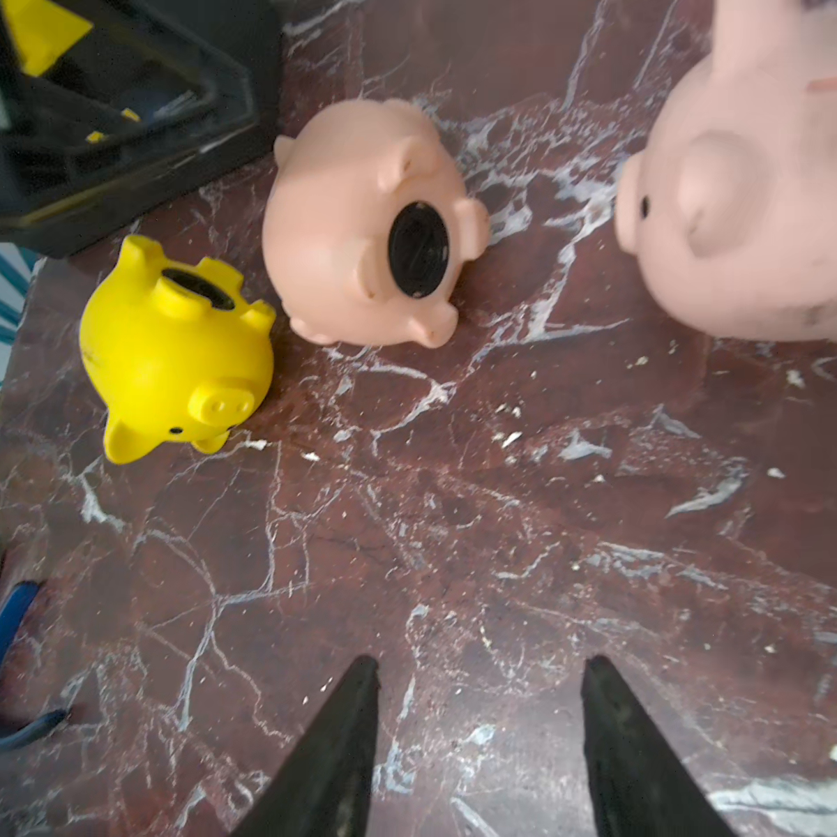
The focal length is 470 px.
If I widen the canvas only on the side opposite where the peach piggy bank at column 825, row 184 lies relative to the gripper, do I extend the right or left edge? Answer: Left.
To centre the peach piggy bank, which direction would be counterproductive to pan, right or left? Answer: Left.
